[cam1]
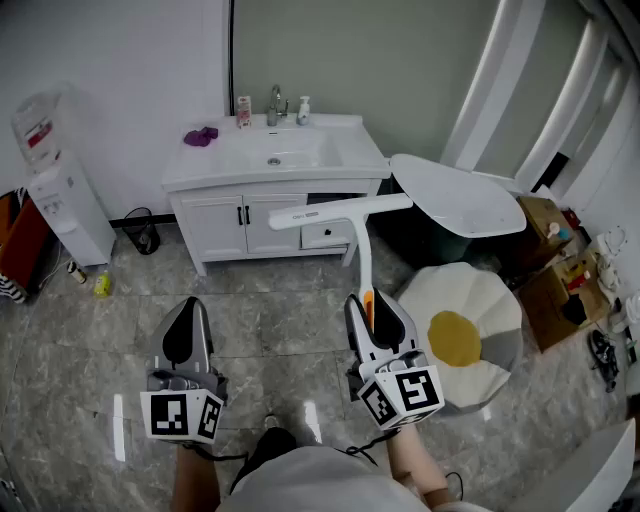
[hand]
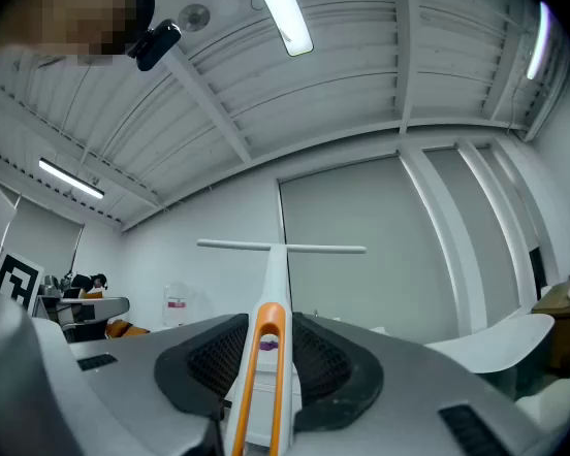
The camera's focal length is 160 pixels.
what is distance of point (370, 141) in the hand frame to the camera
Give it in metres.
1.55 m

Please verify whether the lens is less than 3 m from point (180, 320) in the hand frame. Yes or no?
Yes

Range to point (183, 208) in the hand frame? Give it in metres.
2.15 m

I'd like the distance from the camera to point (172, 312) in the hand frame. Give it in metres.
1.16 m

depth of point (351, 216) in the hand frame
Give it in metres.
1.48 m

